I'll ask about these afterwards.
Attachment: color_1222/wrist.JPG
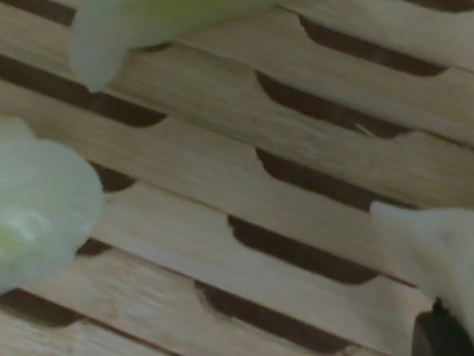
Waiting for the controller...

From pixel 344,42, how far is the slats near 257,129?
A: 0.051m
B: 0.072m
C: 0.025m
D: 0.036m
C: 0.025m

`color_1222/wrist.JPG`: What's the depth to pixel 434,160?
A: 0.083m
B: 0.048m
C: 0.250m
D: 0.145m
D: 0.145m

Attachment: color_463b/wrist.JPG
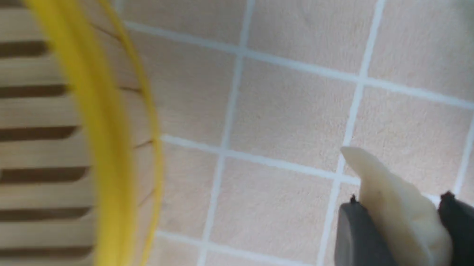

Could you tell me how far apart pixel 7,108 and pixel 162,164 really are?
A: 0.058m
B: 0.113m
A: 0.058m

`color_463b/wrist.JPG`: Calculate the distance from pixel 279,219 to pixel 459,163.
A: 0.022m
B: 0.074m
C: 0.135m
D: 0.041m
B: 0.074m

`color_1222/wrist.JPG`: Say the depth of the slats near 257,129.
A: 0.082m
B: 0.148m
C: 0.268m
B: 0.148m

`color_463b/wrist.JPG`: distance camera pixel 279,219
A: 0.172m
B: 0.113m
A: 0.172m

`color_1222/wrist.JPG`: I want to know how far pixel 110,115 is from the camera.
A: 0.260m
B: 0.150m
B: 0.150m

